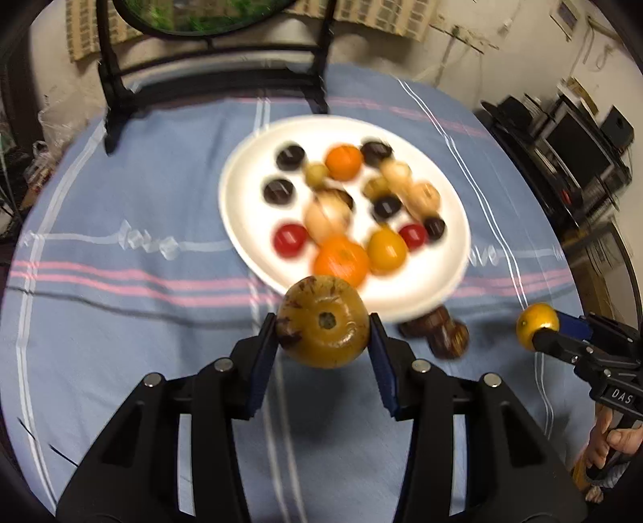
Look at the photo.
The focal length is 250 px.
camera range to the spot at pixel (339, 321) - 106 millimetres
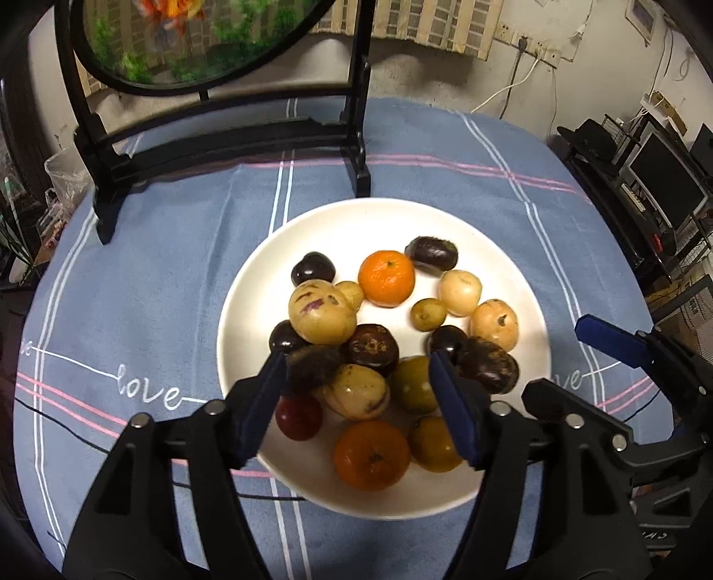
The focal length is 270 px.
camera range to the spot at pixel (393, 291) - 202 millimetres
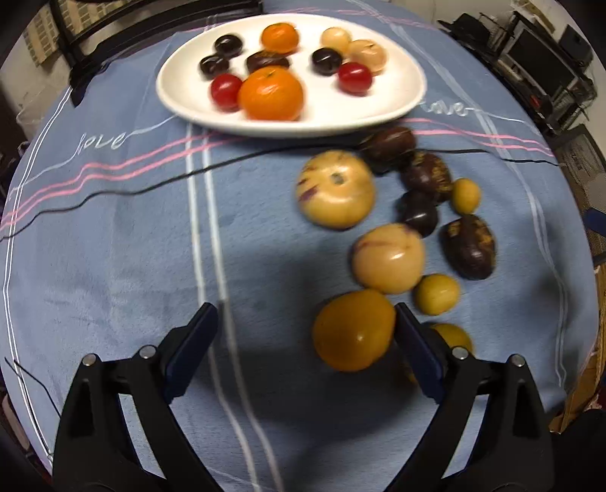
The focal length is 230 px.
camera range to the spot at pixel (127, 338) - 106 millimetres
